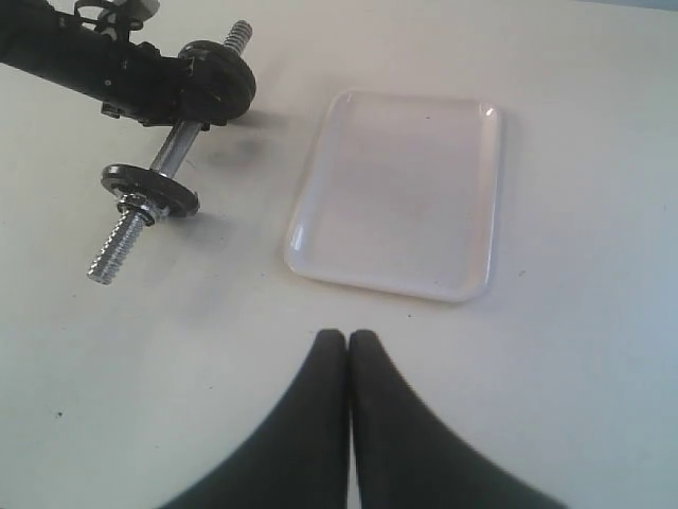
[request] Depth to the spot at pixel 655,410, please. A rough figure will do.
[reply] 17 inches.
[request] Seen from the camera, which is farther off, the spot at pixel 581,318 or the spot at pixel 453,109?
[reply] The spot at pixel 453,109.
[request] The spot at pixel 622,90 from the spot at pixel 380,106, distance? A rough figure will do.
[reply] 11 inches.
